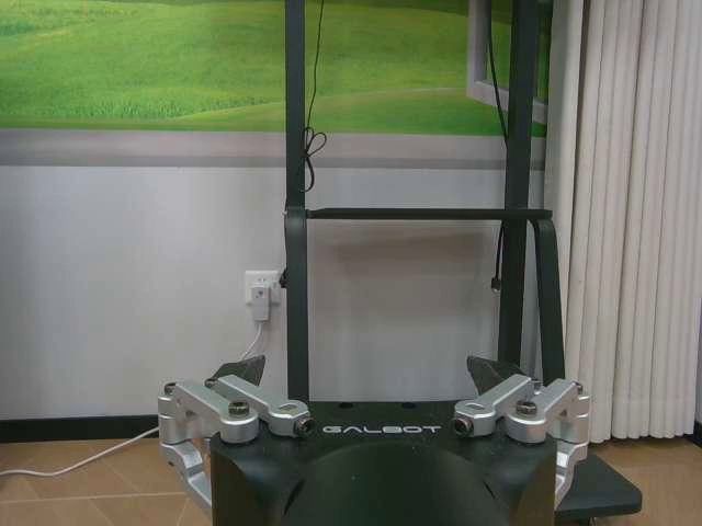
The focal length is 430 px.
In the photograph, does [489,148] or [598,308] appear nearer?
[598,308]

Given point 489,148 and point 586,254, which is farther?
point 489,148

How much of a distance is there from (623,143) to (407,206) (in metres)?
0.513

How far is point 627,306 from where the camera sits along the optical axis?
3.356 ft

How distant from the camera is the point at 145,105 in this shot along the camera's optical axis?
101.0cm

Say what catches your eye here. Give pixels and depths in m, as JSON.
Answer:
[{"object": "black TV stand", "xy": [417, 214], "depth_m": 0.795}]

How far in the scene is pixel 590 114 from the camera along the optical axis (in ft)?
3.170

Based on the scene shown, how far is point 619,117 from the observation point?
96.9cm

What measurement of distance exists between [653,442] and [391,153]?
3.298 ft

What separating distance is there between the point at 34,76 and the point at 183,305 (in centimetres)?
62.7

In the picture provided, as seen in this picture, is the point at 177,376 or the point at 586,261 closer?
the point at 586,261

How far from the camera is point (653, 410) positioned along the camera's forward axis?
3.446 feet

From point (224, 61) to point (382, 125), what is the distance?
1.332 feet

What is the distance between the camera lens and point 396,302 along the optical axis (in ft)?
3.693

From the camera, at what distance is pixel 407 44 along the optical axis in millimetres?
1045

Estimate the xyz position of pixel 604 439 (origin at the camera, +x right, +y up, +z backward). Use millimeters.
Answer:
(673, -449, -1103)

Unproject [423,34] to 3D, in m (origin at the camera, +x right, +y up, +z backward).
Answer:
(0.193, 0.572, -1.045)

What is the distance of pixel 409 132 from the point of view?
3.520 feet
